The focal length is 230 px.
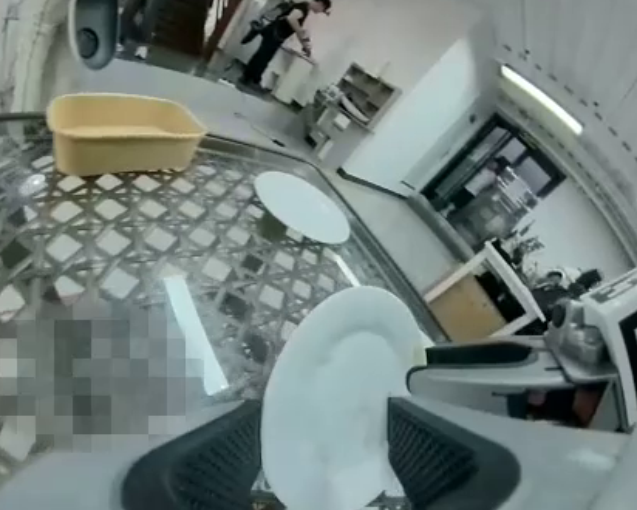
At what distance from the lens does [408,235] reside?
3.11 meters

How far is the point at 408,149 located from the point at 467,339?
116.55 inches

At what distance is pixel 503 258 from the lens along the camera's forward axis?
137.3 cm

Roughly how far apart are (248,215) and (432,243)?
389.6 centimetres

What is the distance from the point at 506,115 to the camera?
3.34m

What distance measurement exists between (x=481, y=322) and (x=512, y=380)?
1673 millimetres

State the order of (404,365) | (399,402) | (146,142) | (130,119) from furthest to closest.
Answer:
(130,119)
(146,142)
(404,365)
(399,402)

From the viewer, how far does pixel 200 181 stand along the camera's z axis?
0.898 feet

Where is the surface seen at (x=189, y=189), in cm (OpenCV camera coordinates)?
(-15.0, -8.0, 25.3)

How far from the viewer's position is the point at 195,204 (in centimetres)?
24.3

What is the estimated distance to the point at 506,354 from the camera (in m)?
0.14

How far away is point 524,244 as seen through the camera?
2009 mm

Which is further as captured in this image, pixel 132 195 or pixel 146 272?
pixel 132 195

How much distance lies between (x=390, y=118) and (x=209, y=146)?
2.97 metres

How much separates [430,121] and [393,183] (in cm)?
119.0

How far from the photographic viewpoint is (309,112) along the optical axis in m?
2.97

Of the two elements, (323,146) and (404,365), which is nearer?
(404,365)

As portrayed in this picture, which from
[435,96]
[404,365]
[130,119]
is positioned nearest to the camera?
[404,365]

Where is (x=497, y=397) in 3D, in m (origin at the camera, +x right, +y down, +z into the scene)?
(0.102, 0.078, 0.097)

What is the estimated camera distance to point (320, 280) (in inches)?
10.89

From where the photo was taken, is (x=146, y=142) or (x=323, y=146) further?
(x=323, y=146)

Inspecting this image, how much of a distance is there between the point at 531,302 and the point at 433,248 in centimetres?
239.9

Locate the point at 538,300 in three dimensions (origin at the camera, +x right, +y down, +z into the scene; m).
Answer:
(1.724, 0.306, 1.382)
